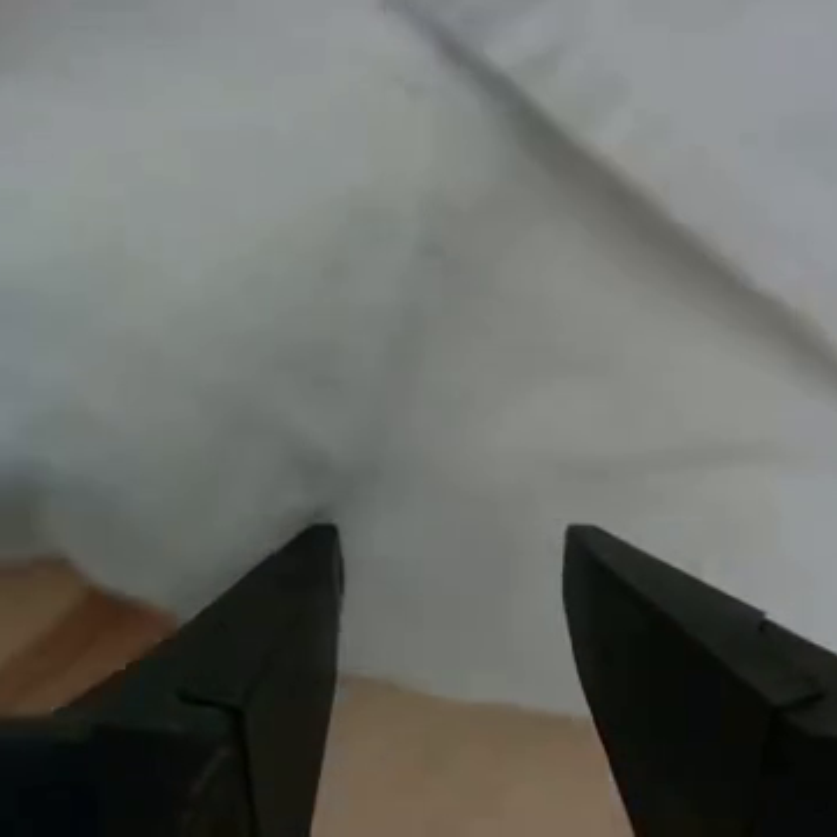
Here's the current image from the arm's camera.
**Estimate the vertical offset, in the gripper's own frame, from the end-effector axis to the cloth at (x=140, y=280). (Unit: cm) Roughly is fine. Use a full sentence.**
To bring the jaws onto the cloth at (x=140, y=280) vertically in the wrist view, the gripper should travel 4 cm up.

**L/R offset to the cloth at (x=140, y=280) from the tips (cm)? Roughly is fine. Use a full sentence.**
Centering the tool tip on the cloth at (x=140, y=280) calls for a sideways translation of 4 cm to the left.

